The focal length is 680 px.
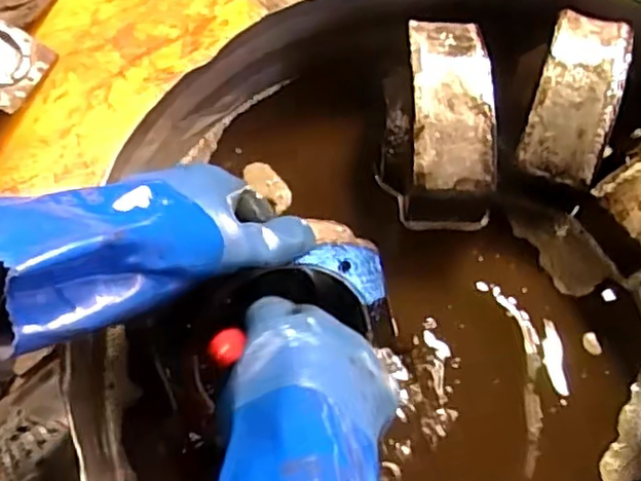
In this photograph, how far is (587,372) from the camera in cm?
49.5

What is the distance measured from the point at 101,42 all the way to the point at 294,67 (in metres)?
0.680

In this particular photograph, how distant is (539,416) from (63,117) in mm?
879

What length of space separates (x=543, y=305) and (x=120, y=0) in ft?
3.290

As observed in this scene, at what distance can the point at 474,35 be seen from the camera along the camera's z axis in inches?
22.41

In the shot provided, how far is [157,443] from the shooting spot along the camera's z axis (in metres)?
0.465

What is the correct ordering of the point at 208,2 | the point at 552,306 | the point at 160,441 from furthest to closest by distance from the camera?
the point at 208,2 > the point at 552,306 > the point at 160,441

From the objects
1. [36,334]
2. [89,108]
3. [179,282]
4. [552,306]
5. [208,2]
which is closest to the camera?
[36,334]

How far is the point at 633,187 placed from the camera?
502 millimetres

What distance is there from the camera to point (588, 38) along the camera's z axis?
55.7 centimetres

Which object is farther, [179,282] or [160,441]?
[160,441]

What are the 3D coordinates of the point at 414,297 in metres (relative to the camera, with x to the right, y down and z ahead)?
(0.072, 0.044, 0.522)

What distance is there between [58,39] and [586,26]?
35.63 inches

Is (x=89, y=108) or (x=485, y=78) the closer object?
(x=485, y=78)

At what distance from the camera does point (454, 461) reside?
0.462 meters

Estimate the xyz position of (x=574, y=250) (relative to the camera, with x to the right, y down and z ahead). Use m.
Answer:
(0.201, 0.008, 0.537)

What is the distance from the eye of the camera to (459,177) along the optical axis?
19.88 inches

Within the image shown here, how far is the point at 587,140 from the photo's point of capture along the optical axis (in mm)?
514

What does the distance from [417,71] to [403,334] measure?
20.6 centimetres

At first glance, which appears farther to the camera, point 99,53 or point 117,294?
point 99,53

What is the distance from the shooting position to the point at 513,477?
1.500 ft

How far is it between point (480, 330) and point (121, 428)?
0.267 m

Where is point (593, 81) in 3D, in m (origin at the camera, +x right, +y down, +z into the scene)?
(0.213, -0.124, 0.528)
